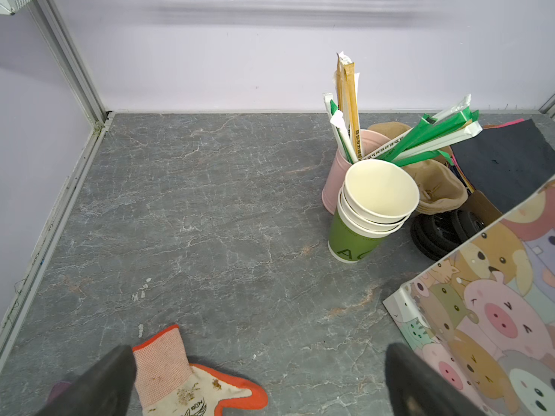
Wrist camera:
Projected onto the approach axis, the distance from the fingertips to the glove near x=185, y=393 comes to 11.5cm.
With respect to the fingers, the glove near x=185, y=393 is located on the left.
